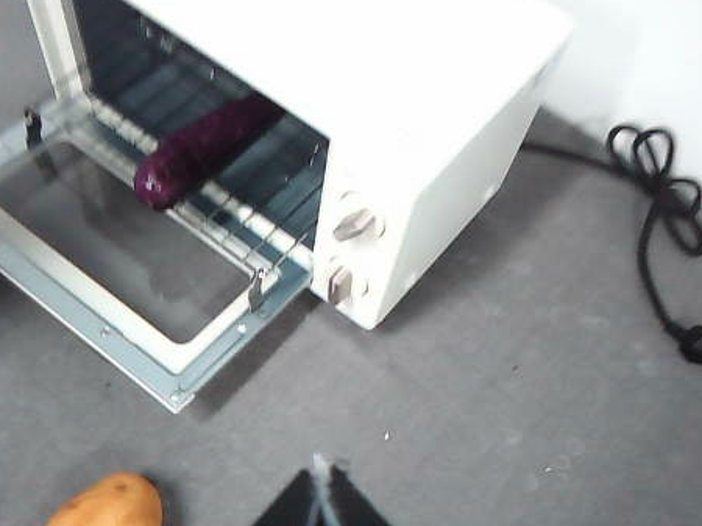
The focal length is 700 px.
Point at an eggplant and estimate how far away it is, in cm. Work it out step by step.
Position in the image: (197, 150)
Opposite edges: (189, 126), (221, 170)
Size in pixels = sqrt((221 - 189)^2 + (170 - 126)^2) = 54 px
Actual size: about 4.0 cm
Distance from the camera = focal length * actual size / size in pixels = 700 * 4.0 / 54 = 51.9 cm
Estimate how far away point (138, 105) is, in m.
0.626
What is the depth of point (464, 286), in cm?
64.0
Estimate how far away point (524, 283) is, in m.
0.648
